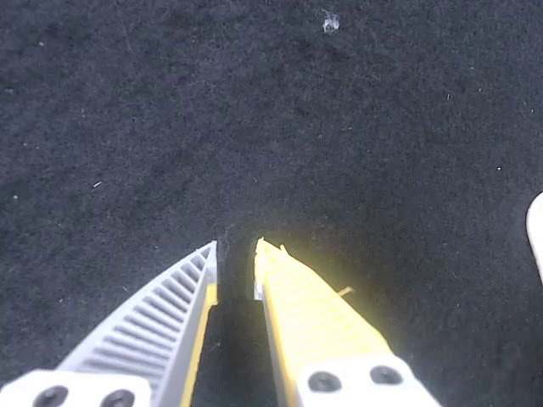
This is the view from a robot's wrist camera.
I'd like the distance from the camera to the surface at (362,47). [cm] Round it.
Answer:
18 centimetres.
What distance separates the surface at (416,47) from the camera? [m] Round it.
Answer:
0.19 metres.
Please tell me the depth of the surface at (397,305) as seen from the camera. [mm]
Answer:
176 millimetres.
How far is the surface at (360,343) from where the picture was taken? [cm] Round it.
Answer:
9 centimetres.
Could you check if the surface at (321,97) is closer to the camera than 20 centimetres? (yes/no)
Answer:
Yes.
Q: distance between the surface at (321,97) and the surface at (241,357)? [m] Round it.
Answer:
0.11 metres.
